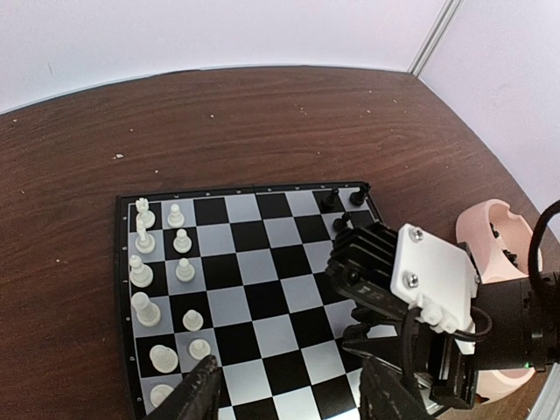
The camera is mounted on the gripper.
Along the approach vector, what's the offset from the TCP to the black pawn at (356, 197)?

24.5cm.

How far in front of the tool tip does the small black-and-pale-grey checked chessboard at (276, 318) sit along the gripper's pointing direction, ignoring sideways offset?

11.5cm.

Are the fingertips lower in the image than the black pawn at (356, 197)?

Yes.

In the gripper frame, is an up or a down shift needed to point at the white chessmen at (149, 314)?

Down.

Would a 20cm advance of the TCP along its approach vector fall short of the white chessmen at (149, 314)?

No.

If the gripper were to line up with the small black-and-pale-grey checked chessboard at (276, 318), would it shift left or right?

Left.

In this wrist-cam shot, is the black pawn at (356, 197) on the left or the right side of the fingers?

Right.

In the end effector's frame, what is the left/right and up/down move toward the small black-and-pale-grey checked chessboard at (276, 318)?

1.1cm to the left, then 8.5cm down.

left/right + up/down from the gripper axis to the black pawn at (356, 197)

7.4cm to the right, then 2.6cm down.

